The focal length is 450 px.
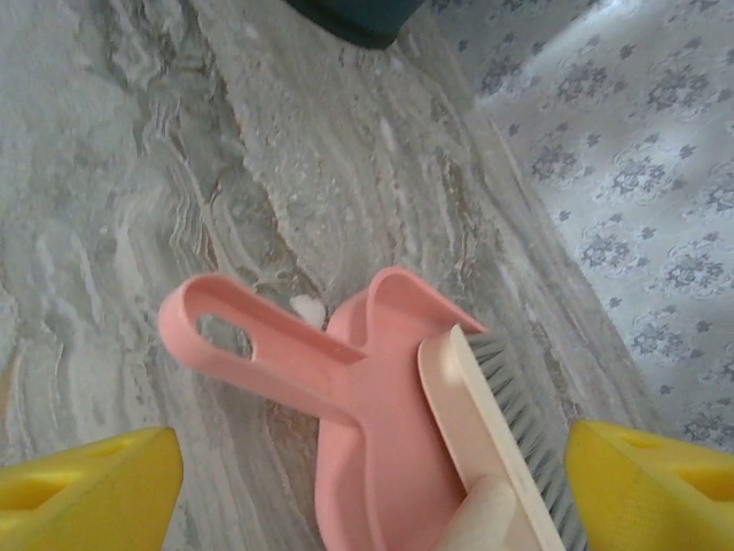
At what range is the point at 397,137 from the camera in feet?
1.12

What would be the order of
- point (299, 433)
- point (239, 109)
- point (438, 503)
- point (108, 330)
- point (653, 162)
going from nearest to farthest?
point (108, 330) < point (299, 433) < point (438, 503) < point (239, 109) < point (653, 162)

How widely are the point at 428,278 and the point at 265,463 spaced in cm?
16.2

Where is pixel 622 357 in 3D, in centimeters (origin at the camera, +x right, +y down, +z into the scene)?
(28.3, 9.1, 49.6)

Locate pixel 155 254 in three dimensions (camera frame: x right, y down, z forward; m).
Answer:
(-0.079, -0.008, 0.165)

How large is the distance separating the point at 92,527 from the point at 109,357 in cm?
8.4

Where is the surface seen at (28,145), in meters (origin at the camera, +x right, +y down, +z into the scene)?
(-0.115, -0.044, 0.150)

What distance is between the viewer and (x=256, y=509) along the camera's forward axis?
0.15 metres

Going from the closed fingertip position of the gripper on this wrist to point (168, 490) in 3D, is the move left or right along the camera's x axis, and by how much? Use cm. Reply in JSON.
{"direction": "left", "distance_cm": 4.1}

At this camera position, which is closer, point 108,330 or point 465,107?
point 108,330

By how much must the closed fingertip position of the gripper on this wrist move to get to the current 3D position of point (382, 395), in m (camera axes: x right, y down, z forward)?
(0.006, 0.022, 0.120)

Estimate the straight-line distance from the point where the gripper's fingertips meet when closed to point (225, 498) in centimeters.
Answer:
8.1

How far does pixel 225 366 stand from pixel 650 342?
0.54 metres

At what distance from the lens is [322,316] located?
211 mm

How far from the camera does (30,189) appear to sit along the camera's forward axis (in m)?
0.14

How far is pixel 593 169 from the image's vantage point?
49.0cm

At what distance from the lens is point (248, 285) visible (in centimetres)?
18.9

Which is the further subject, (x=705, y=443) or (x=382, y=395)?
(x=705, y=443)

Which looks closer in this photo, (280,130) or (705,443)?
(280,130)

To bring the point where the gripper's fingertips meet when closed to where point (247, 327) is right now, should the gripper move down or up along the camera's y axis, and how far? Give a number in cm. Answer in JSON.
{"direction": "up", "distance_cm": 1.9}

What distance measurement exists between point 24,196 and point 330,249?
0.426ft

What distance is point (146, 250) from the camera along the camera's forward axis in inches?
6.44

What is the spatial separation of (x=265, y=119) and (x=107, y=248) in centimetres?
12.1

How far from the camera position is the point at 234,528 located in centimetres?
14.5

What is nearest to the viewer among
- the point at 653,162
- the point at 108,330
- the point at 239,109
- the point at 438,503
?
the point at 108,330

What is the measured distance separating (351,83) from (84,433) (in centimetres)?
28.2

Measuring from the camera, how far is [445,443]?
0.758ft
